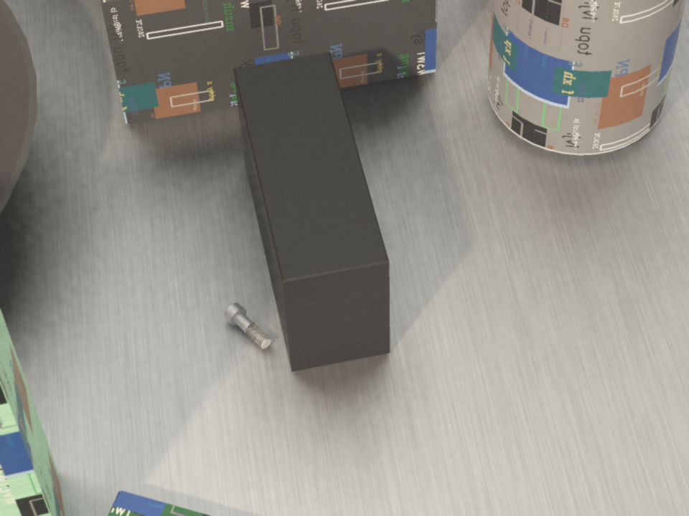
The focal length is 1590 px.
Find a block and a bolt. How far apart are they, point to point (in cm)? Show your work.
Block: pixel (313, 212), depth ≈ 55.8 cm
Bolt: pixel (246, 324), depth ≈ 59.3 cm
Difference across the image ≈ 4.8 cm
Depth difference = 59.3 − 55.8 = 3.5 cm
Distance = √(difference across the image² + depth difference²) = √(4.8² + 3.5²) = 5.9 cm
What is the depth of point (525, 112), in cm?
63.4
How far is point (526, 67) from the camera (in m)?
0.614
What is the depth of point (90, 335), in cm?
60.0
